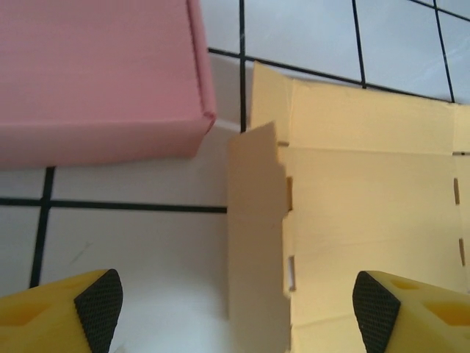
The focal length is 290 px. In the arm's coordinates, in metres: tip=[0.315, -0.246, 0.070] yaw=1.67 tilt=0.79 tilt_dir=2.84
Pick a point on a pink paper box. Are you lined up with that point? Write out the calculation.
Pink paper box: at (106, 80)
Where the gripper would land if it went straight down: (193, 271)
Error right in the picture ≈ -0.048 m
Error up in the picture ≈ 0.076 m
Picture right, in the arm's axes = (cos(yaw), sin(yaw)) = (cos(1.67), sin(1.67)) = (-0.099, 0.995)
Picture up, in the arm's axes = (-sin(yaw), cos(yaw)) = (-0.995, -0.099)
Move = error right × picture right + error up × picture up = -0.048 × (-0.099, 0.995) + 0.076 × (-0.995, -0.099) = (-0.071, -0.055) m
Target = tip + move = (0.315, -0.246) + (-0.071, -0.055) = (0.244, -0.301) m
Length of the move = √((-0.071)² + (-0.055)²) = 0.090 m
Lined up (within 0.02 m)? 0.090 ≥ 0.02, so no
